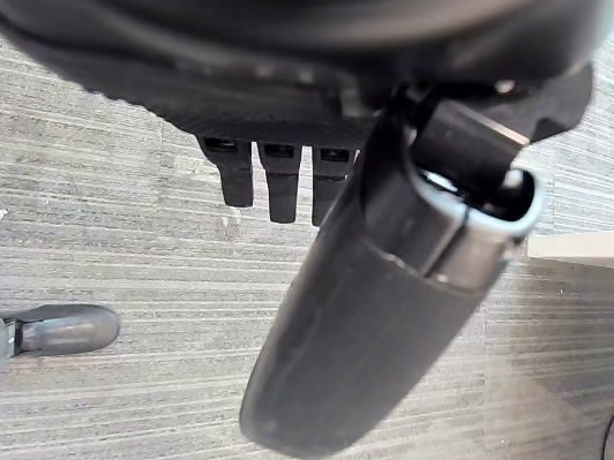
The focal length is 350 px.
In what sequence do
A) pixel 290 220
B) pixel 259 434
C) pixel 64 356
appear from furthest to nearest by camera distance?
pixel 64 356 → pixel 290 220 → pixel 259 434

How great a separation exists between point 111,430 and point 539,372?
89.9 cm

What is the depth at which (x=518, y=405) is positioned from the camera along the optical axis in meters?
0.79

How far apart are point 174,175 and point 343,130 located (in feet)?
1.88

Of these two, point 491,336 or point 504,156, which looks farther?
point 491,336

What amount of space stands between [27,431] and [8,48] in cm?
54.4

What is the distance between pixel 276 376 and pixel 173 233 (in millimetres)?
562

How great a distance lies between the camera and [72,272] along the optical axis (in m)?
0.55

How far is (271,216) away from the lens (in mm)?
184

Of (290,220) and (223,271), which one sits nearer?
(290,220)

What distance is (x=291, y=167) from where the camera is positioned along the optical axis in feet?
0.43

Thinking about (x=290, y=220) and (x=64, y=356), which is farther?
(x=64, y=356)

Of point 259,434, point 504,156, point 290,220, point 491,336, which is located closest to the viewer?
point 504,156

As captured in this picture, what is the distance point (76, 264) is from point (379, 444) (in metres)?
0.61

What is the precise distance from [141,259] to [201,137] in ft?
1.72

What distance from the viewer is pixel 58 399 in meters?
0.53

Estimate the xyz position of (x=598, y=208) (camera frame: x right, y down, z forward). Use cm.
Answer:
(83.8, -6.3, 93.8)

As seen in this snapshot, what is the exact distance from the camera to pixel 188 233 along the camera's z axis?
595mm

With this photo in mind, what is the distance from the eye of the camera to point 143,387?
55.6 cm

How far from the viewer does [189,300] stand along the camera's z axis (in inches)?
23.02

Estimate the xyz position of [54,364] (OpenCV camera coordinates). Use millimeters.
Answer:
(-352, 189, 527)

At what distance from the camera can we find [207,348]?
1.920 ft

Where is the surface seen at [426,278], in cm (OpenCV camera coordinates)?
(1.7, 0.7, 5.0)
